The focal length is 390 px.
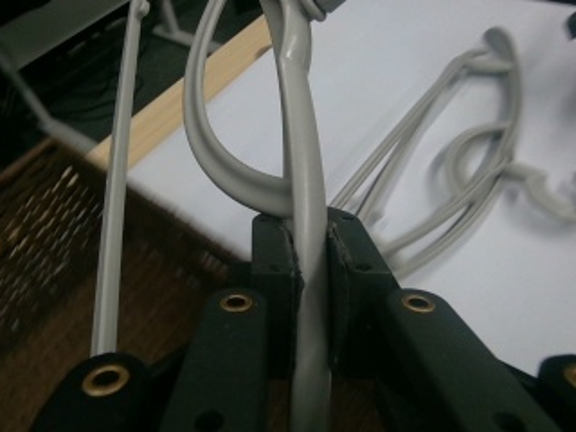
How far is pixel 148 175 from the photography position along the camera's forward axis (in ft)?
1.450

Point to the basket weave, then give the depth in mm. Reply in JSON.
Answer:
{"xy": [2, 297], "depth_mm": 308}

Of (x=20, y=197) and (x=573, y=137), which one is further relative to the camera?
(x=573, y=137)

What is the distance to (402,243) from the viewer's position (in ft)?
1.175

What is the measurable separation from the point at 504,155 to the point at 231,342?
0.421 metres

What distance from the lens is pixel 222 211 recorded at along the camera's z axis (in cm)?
40.1

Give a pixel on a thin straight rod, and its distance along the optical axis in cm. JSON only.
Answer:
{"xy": [114, 206], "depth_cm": 16.8}

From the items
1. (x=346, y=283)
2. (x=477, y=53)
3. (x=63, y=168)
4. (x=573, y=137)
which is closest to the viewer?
(x=346, y=283)

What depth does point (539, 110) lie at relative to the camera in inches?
17.54

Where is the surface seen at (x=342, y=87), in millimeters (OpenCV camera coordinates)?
(70, -166, 507)

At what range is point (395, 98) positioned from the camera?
1.589 ft

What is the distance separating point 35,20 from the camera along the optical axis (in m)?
1.499

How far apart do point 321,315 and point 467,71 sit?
0.507m

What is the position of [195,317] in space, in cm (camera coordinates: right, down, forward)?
(-7.6, 8.3, 31.4)

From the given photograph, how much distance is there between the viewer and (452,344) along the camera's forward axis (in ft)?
0.203

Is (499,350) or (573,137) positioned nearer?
(499,350)

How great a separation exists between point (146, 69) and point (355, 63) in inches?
61.44

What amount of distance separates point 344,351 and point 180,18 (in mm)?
2310

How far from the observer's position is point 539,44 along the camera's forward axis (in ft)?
1.688
